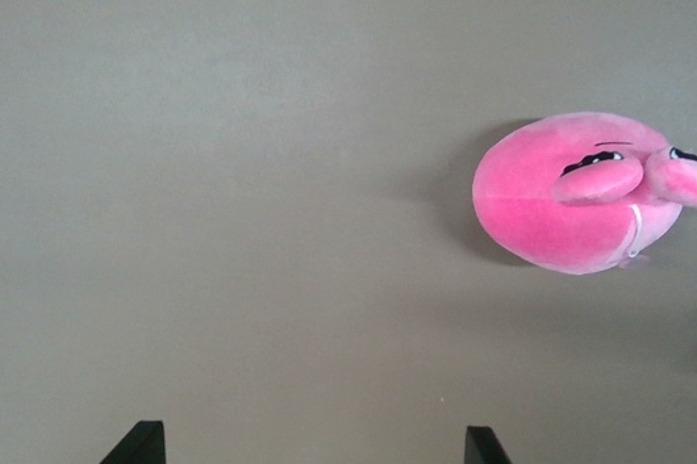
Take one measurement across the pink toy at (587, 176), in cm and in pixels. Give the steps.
Real size: about 14.5 cm
Edge pixels: (552, 117), (636, 255)
Size in the image = sqrt((636 - 552)^2 + (255 - 117)^2) = 162 px
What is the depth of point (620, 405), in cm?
59.9
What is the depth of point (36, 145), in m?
0.610
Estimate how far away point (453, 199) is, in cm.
57.1
